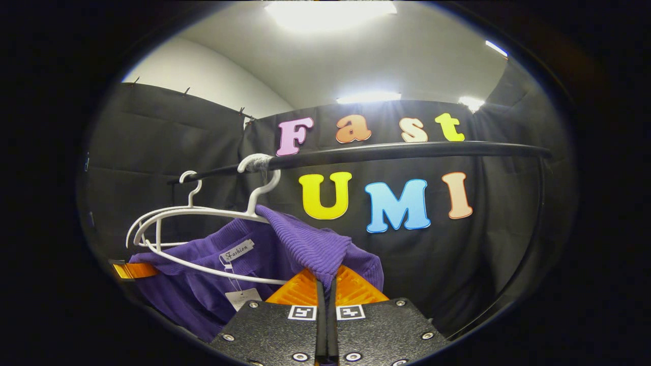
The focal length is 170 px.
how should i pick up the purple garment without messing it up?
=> pinch the fabric gently and lift it slowly so it doesn't stretch or snag on the hanger.
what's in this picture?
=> a gripper is holding a purple garment by some white hangers on a black rail, with colourful letters on a dark curtain behind.
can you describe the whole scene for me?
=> it's a fisheye view of a space lined with black curtains, with bright lights on the ceiling. a black rail runs across with white hangers on it, and a purple ribbed garment with a label is down by the orange-tipped gripper. colourful letters on the back curtain spell out "fast umi".
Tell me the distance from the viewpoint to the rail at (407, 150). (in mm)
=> Somewhere near 143 millimeters.
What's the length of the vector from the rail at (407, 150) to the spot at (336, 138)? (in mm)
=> Close to 904 millimeters.
